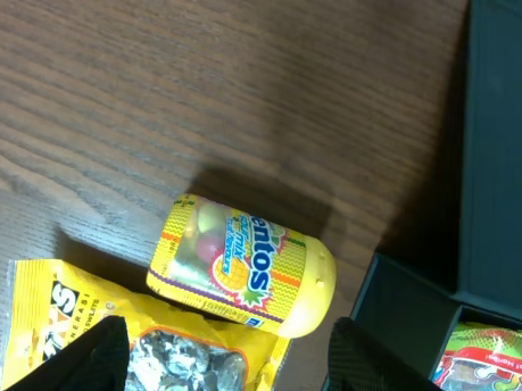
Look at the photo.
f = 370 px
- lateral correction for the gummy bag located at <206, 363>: left
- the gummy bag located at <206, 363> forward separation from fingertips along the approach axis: 0.080 meters
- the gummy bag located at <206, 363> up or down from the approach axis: down
